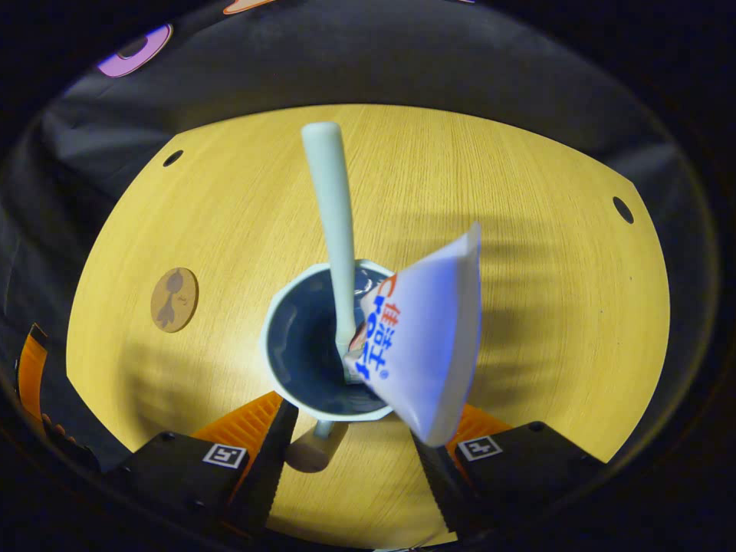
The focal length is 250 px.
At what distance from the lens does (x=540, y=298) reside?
18.7cm

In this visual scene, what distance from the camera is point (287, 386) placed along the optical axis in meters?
0.09

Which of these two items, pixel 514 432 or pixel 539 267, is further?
pixel 539 267

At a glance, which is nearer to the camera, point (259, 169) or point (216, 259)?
point (216, 259)

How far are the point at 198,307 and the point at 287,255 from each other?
115 mm

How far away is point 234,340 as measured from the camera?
0.19 m

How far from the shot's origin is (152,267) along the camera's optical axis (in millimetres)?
231

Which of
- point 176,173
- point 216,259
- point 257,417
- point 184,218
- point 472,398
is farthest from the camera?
point 176,173

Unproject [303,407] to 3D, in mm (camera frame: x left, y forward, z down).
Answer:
(25, 84, 61)

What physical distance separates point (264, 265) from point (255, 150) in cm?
22.7

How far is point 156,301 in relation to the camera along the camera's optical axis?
0.689ft

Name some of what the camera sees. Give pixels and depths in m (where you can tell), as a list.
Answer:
- light green toothbrush [332, 222]
- pale green cup [303, 402]: 0.087 m
- white toothpaste tube [423, 344]
- knobbed handle [308, 455]: 0.080 m
- coaster [173, 298]: 0.208 m

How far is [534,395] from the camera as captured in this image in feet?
0.51

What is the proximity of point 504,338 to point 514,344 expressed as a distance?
0.041 ft

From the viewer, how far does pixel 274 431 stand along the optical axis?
0.270 feet

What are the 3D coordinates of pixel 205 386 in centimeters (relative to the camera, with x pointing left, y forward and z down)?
(15.5, 17.6, 12.2)

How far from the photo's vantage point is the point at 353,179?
0.25 metres

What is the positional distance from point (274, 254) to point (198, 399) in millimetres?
187
